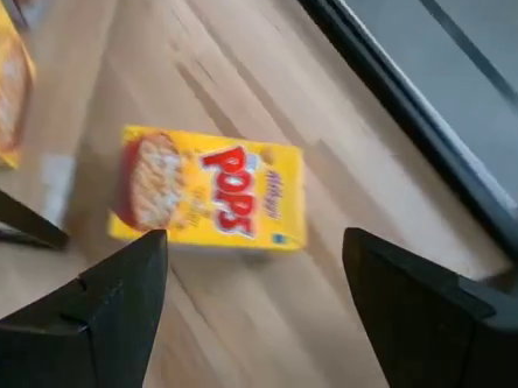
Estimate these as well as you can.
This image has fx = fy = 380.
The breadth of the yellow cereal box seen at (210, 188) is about 7.0 cm.
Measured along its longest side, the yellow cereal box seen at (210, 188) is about 11.8 cm.
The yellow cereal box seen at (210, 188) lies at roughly 24.0 cm from the camera.
